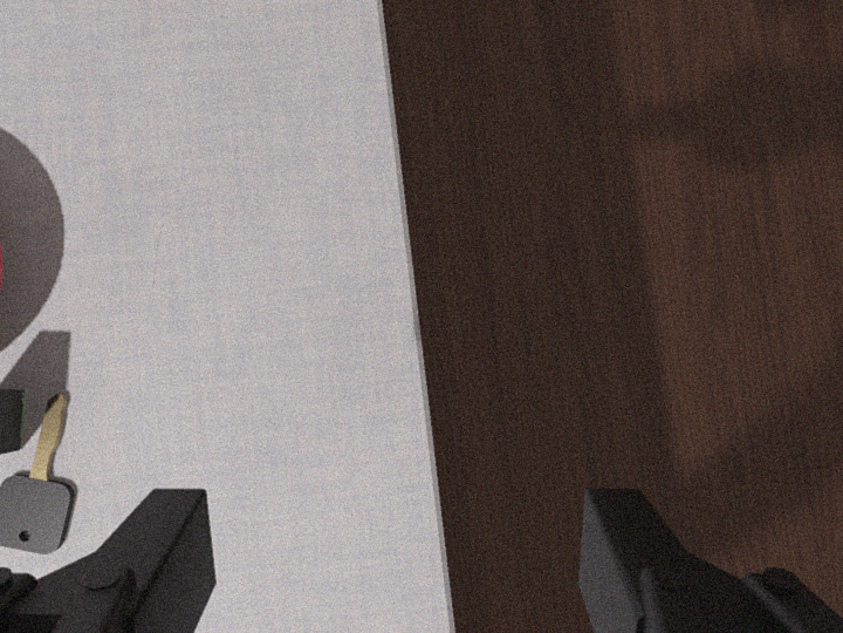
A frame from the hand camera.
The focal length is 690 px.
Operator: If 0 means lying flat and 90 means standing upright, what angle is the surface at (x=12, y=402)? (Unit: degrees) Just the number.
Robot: 90
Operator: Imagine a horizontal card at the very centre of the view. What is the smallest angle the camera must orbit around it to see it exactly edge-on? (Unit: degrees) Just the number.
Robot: 85
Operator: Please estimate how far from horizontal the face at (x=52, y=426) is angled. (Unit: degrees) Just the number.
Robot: 1
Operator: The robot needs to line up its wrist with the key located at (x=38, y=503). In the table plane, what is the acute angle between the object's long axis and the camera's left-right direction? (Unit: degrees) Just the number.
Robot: 79
